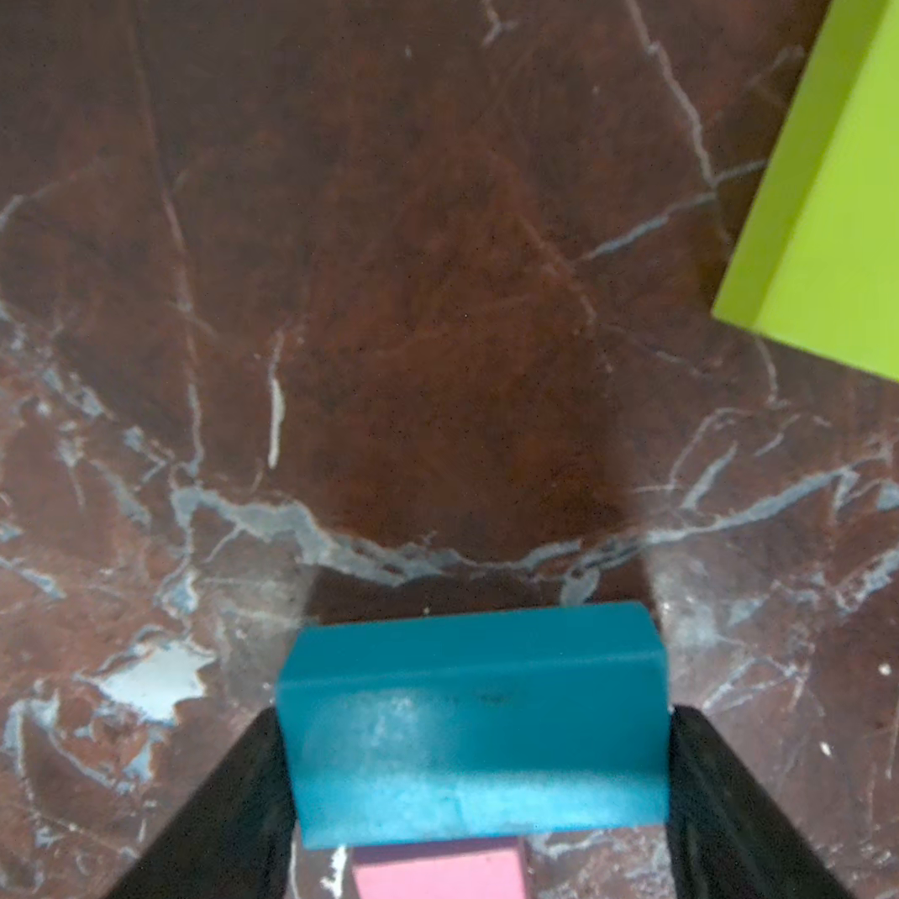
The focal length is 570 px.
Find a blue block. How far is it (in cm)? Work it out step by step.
Position in the image: (494, 722)
Opposite edges: (285, 741), (668, 711)
Apparent size = sqrt((668 - 285)**2 + (741 - 711)**2) = 384 px
Real size ~ 5.8 cm
Distance from the camera = focal length * real size / apparent size = 570 * 5.8 / 384 = 8.6 cm
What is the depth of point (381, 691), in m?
0.08
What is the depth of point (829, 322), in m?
0.07
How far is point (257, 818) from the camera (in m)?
0.08
